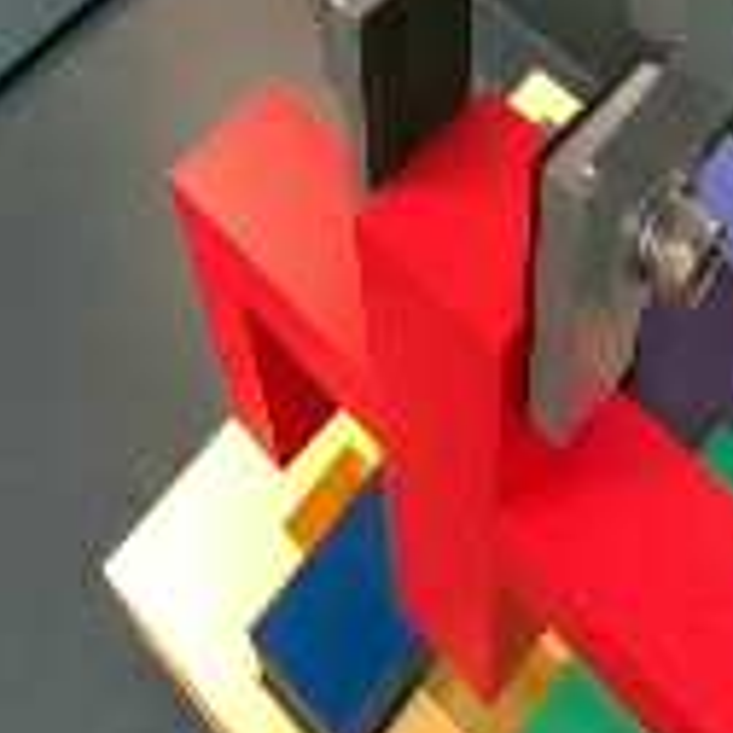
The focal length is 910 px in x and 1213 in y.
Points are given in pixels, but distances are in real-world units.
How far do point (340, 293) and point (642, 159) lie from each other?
0.081m

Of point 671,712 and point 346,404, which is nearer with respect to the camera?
point 671,712

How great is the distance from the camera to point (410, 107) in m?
0.147

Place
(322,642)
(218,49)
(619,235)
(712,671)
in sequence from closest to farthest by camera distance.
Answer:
1. (619,235)
2. (712,671)
3. (322,642)
4. (218,49)

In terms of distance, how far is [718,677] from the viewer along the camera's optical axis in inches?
5.43

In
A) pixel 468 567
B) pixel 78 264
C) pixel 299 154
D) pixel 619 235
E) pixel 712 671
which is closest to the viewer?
pixel 619 235

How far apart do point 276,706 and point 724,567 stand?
0.165 metres

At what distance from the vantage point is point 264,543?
30.0cm

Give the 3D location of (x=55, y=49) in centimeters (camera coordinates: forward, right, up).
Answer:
(48.8, -15.7, 11.9)

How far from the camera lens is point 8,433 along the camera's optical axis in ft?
1.280

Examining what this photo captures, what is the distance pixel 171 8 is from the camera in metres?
0.494

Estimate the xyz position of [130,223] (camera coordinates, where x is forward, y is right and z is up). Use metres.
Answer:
(0.434, -0.108, 0.048)

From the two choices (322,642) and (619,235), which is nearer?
(619,235)

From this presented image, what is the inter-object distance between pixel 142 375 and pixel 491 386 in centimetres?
28.5

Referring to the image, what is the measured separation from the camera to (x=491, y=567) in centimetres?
16.9

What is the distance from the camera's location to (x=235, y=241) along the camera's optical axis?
193mm

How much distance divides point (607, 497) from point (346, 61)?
70 millimetres

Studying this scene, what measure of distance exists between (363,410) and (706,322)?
0.130 m

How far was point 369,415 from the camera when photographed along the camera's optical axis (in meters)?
0.180

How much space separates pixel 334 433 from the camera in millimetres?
316

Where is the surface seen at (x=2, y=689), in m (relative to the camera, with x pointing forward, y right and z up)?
(0.342, -0.136, -0.091)

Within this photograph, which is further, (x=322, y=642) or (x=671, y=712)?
(x=322, y=642)

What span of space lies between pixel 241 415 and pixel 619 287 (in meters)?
0.150
